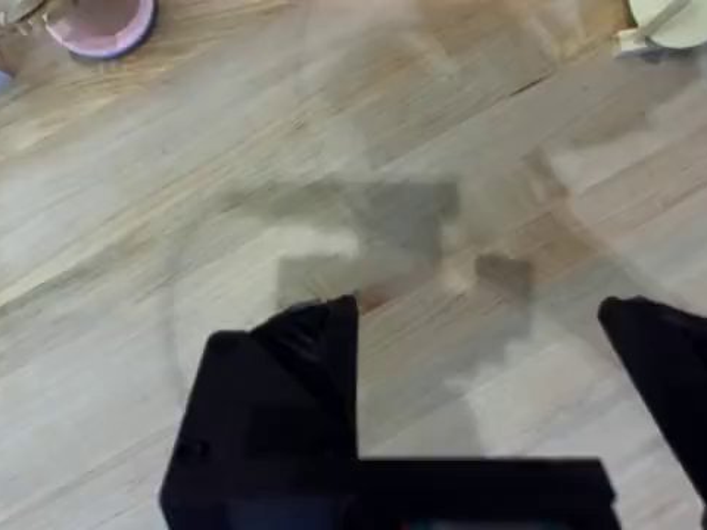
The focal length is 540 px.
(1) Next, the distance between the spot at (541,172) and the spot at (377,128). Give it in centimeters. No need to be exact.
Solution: 13 cm
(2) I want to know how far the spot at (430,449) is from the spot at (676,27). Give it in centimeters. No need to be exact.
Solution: 35 cm
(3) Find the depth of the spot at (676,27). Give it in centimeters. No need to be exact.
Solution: 37 cm
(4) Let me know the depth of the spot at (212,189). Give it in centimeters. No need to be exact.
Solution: 40 cm
